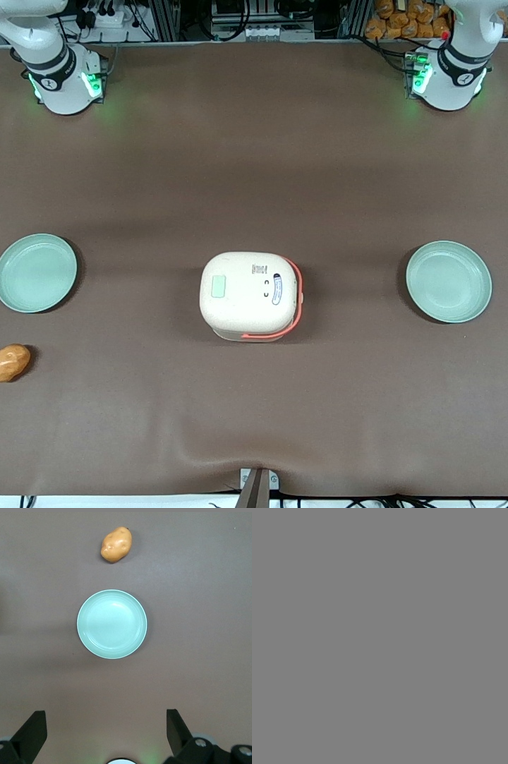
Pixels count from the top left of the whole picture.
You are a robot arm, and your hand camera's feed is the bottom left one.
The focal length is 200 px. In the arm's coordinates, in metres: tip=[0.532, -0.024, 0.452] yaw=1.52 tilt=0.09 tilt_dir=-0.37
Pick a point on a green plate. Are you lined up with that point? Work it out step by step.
Green plate: at (112, 624)
Going straight down, the gripper lands at: (122, 623)
Error right in the image: about -0.030 m
Error up in the image: about -0.002 m
Image right, in the arm's axes = (cos(yaw), sin(yaw)) = (cos(1.52), sin(1.52)) = (0.051, 0.999)
Image up, in the arm's axes = (-sin(yaw), cos(yaw)) = (-0.999, 0.051)
Move = error right * image right + error up * image up = -0.030 * (0.051, 0.999) + (-0.002) * (-0.999, 0.051) = (0.000, -0.030) m
Goal = tip + move = (0.532, -0.024) + (0.000, -0.030) = (0.532, -0.054) m
Length of the move = sqrt(0.000^2 + (-0.030)^2) = 0.030 m
Lined up (within 0.02 m)? 0.030 >= 0.02, so no
